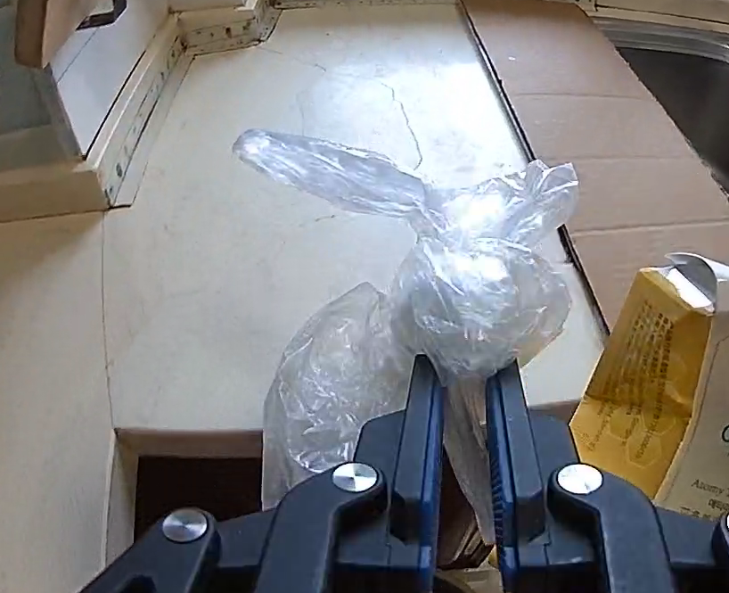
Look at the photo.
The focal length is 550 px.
Input: Measure the spot at pixel (176, 533) to the spot at pixel (100, 158), straight line. In m, please.
Output: 0.381 m
Input: Give the depth of the spot at pixel (526, 558) relative to the camera. In m, please.
Output: 0.067 m
Input: Camera distance of the spot at pixel (176, 533), in m?
Output: 0.071 m
Input: how far between the spot at pixel (239, 544) and the spot at pixel (624, 171)
In m, please.
Output: 0.417 m
Input: Not the pixel distance, the real one: how far is the spot at pixel (634, 38) from the spot at pixel (526, 558), in m?
Output: 0.708 m
